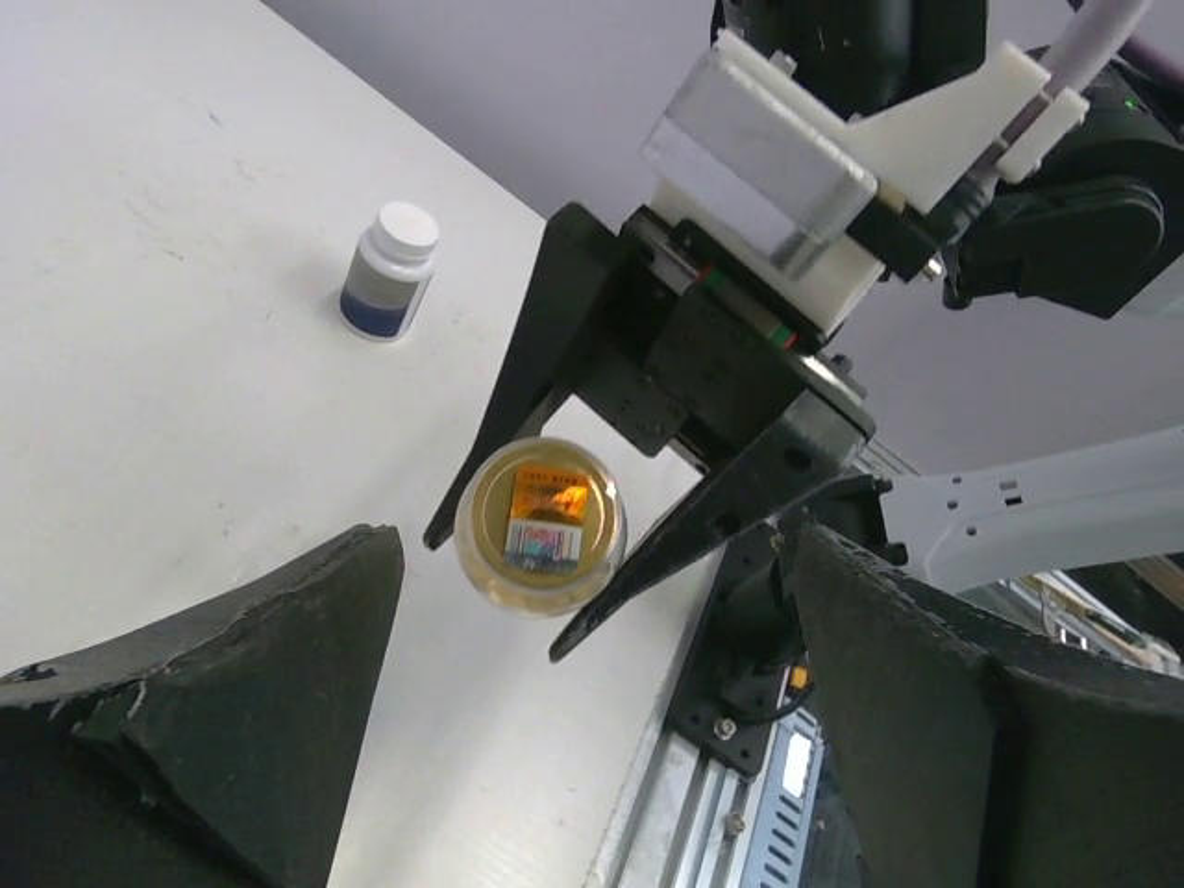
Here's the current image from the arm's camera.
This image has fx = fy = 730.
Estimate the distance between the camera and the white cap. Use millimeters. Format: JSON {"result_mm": 444}
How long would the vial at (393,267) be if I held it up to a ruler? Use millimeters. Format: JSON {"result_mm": 93}
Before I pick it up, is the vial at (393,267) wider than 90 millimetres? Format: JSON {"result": false}
